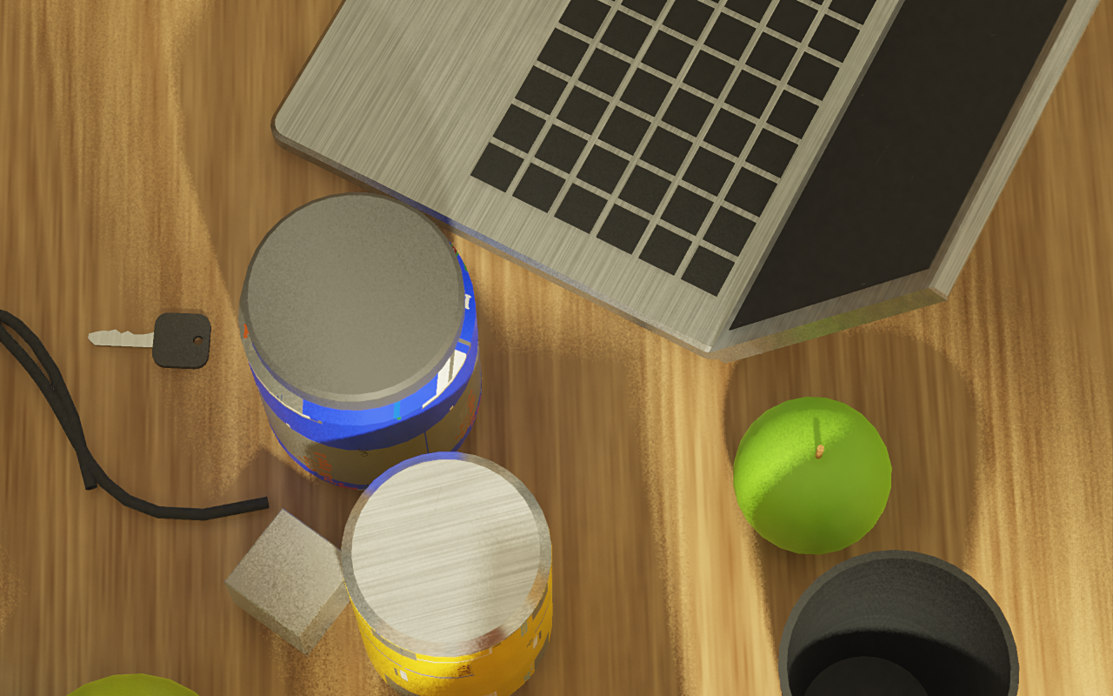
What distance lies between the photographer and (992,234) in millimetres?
1141

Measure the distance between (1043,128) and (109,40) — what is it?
1.267 ft

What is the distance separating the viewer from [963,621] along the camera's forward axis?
1.009 meters

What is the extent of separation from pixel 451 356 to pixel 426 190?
13.2cm

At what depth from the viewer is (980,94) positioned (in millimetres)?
1002

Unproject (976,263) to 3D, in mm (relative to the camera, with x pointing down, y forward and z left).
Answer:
(-34, 1137, -169)

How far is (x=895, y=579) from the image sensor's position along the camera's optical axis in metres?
1.005

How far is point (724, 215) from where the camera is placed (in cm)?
113.0

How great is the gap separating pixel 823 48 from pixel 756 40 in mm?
28

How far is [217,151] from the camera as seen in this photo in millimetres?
1153

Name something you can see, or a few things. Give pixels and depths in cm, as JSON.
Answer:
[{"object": "jar", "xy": [361, 337], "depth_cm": 100.6}, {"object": "can", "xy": [449, 577], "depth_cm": 98.4}]

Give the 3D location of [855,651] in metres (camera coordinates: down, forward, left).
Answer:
(0.116, 1.077, -0.114)

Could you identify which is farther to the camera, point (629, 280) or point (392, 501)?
point (629, 280)

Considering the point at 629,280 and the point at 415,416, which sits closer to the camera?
the point at 415,416

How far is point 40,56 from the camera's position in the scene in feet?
3.825

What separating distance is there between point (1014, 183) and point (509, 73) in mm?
210

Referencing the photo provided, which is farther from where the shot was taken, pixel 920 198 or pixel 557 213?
pixel 557 213

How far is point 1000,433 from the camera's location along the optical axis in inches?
43.90
